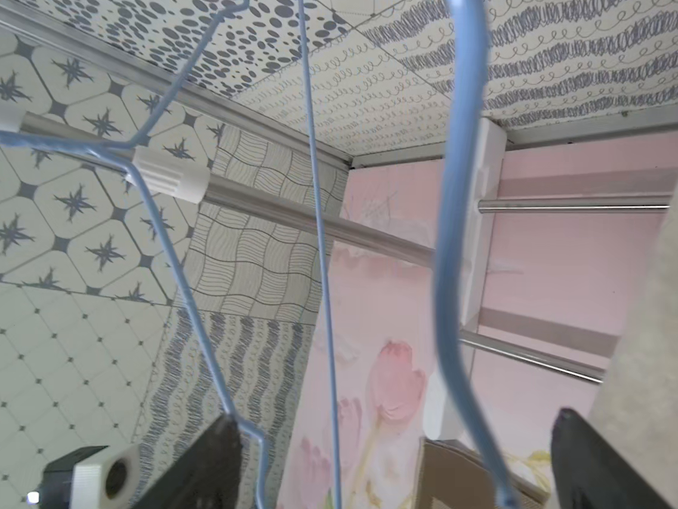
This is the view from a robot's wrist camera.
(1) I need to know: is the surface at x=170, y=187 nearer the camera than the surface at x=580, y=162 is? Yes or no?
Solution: Yes
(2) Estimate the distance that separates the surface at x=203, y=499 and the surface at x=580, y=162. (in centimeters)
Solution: 49.0 cm
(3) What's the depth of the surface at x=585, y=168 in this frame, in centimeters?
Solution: 42.9 cm
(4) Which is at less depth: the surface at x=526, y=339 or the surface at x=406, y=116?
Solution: The surface at x=526, y=339
